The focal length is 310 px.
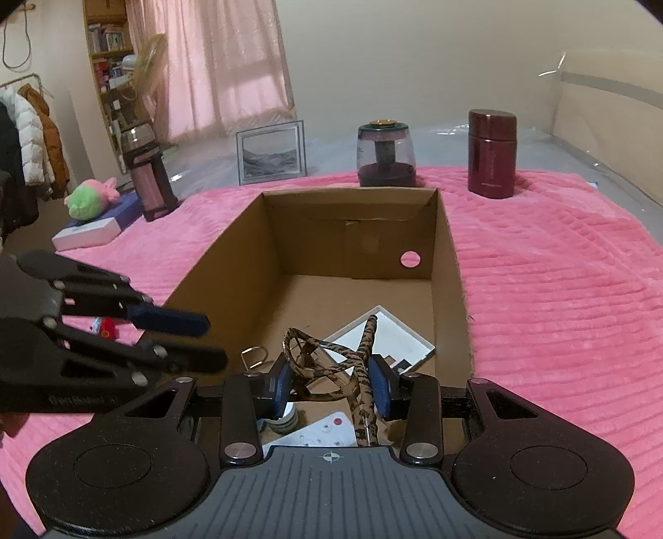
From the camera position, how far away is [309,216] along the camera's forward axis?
1.203 feet

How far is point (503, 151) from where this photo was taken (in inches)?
20.92

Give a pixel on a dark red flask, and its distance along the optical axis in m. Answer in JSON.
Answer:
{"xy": [492, 153], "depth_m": 0.543}

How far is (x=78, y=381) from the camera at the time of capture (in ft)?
0.299

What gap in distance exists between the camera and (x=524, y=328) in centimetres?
30.8

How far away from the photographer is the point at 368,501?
0.144 ft

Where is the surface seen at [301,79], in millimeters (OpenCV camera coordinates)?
(-128, -914, 1146)

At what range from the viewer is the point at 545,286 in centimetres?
34.9

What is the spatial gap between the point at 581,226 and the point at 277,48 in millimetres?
2085

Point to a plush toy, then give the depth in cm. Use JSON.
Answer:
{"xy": [91, 199], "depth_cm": 74.9}

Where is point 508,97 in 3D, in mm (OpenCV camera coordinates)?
(800, -849, 1034)

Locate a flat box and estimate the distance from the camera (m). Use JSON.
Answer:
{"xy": [93, 231], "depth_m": 0.725}

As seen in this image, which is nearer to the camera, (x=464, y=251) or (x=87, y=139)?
(x=464, y=251)

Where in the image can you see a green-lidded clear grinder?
[386, 153]

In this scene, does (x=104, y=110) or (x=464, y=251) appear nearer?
(x=464, y=251)

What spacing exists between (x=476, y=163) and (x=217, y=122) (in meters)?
2.035

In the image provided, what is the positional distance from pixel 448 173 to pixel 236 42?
191.4cm

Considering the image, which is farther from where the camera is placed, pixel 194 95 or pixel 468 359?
pixel 194 95

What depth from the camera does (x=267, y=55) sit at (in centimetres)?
165.6

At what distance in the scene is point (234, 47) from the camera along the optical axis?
160.6 cm

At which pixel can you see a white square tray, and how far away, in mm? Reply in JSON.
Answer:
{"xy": [397, 338], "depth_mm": 328}

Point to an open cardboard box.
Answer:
(449,265)

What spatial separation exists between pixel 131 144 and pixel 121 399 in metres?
0.857
